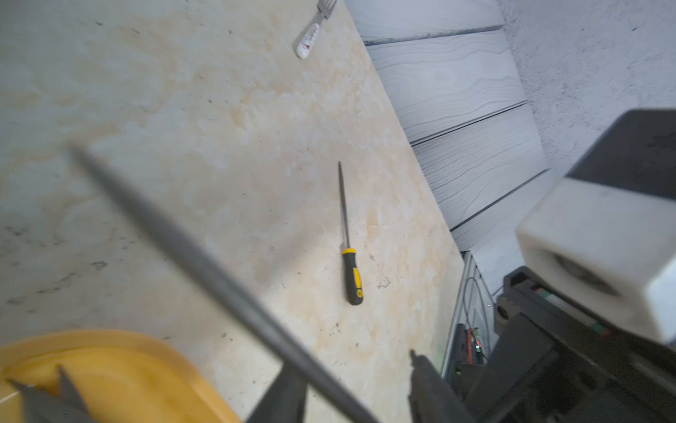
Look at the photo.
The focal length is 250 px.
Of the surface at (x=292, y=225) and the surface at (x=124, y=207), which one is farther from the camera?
the surface at (x=292, y=225)

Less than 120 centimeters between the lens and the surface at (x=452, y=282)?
yes

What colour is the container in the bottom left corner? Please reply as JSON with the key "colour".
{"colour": "yellow"}

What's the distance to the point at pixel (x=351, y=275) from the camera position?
approximately 27.8 centimeters

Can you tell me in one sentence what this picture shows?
A tilted close-up view of a pale mottled surface with a screwdriver, a fork and part of a yellow container on it, with robot gripper parts in the foreground.

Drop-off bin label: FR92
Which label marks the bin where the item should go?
FR92

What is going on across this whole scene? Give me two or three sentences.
A camera looks down at an angle on a cream, marbled surface where a screwdriver lies in the open and a fork sits near the top edge. A yellow container holding something grey is partly visible in the lower left corner, and a long, blurry grey object crosses the foreground near the dark gripper tips. Pale plank-like panels and a rough wall are visible beyond the surface.

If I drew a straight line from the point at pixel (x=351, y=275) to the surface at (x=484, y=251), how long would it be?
approximately 49.3 centimeters

